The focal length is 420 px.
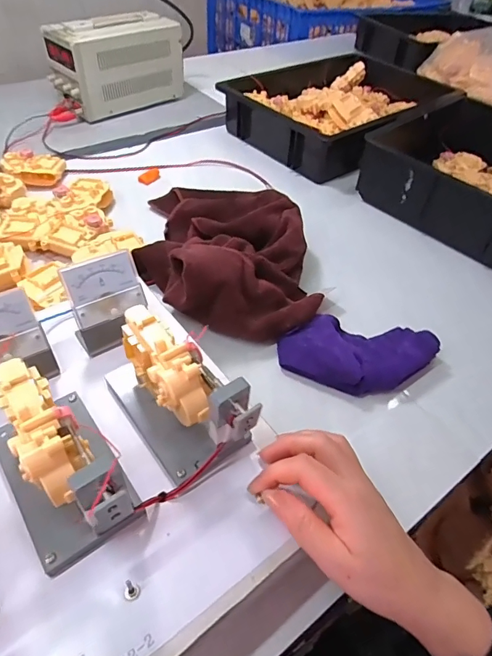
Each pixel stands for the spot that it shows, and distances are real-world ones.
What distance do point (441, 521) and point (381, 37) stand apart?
1327 millimetres

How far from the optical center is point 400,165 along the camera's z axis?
0.664 metres

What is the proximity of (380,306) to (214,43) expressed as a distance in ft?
5.713

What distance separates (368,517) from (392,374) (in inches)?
8.41

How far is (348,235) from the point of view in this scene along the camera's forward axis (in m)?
0.664

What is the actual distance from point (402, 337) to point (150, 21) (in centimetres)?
85.9

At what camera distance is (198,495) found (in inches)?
12.43

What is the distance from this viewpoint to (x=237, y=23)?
65.31 inches

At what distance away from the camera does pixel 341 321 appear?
1.823 ft

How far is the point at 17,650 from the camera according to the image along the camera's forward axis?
245mm

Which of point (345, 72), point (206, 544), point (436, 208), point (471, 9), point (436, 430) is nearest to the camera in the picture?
point (206, 544)

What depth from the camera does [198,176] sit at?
2.525ft

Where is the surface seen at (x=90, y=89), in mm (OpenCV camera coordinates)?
(-308, -472, 840)

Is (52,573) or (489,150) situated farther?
(489,150)

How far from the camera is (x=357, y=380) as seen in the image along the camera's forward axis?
1.499 feet

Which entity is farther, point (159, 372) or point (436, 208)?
point (436, 208)

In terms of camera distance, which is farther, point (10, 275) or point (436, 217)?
point (436, 217)

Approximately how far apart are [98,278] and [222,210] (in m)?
0.318

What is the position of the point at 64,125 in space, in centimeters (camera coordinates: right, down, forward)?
(-37.1, -41.3, 86.8)

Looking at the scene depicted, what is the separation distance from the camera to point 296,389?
0.471 meters

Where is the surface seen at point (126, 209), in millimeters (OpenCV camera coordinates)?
(-196, -194, 694)

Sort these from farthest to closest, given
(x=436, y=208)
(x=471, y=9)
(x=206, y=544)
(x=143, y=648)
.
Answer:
(x=471, y=9), (x=436, y=208), (x=206, y=544), (x=143, y=648)

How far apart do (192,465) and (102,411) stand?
90 mm
